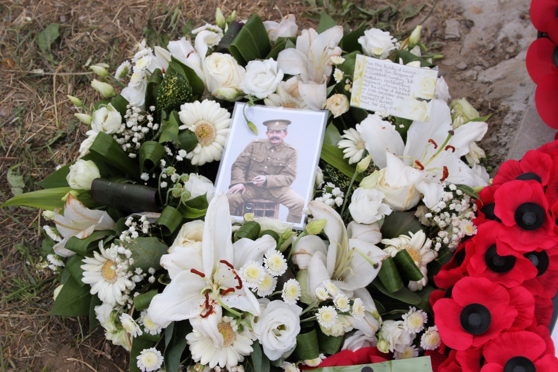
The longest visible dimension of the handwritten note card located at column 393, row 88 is 11.2 cm.
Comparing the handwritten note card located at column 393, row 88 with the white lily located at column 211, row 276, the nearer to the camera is the white lily.
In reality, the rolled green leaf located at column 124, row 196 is 3.6 cm wide.
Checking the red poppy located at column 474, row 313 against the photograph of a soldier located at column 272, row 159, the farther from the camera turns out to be the photograph of a soldier.
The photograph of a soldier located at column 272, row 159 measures 13.0 cm across.
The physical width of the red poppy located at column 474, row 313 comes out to 8.9 cm.
